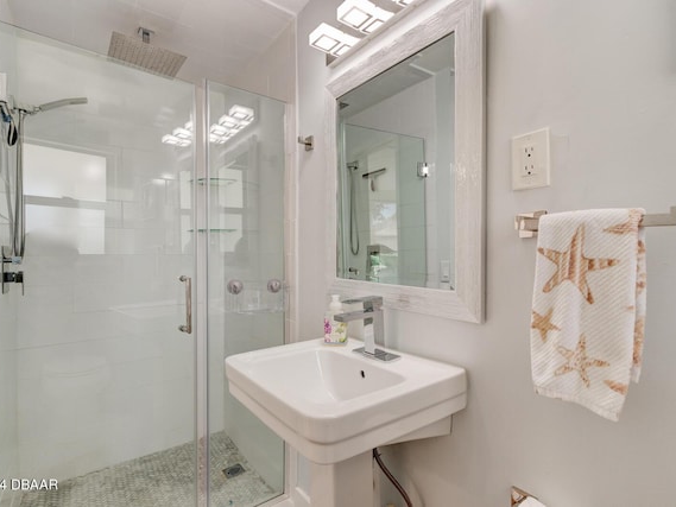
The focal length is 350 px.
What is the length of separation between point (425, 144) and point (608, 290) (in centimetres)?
67

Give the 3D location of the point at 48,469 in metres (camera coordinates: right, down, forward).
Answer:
(-1.37, 1.02, 1.68)

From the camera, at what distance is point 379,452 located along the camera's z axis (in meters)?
1.24

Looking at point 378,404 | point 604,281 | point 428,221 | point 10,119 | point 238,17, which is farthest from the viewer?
point 238,17

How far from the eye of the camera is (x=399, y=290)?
1.20m

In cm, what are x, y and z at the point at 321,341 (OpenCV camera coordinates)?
(-6, 34, 136)

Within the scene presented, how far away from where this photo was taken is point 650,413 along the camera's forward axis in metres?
0.68

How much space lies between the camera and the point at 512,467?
886 millimetres

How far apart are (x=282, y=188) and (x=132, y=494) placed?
65.3 inches

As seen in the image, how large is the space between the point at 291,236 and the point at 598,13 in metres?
1.42

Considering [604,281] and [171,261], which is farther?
[171,261]

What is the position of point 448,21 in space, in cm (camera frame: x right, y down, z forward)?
(32, -67, 101)

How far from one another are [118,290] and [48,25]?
4.38ft

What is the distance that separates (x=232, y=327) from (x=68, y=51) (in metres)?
1.49

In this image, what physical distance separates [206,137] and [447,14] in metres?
1.19

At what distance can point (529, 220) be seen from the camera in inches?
30.8

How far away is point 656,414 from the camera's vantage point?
670 mm

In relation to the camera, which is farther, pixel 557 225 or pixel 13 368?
pixel 13 368

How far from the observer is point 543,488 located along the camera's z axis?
829 millimetres

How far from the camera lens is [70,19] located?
170 centimetres

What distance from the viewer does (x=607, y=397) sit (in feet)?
2.06

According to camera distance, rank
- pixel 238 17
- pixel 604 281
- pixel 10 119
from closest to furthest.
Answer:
pixel 604 281 < pixel 10 119 < pixel 238 17

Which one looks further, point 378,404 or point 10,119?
point 10,119
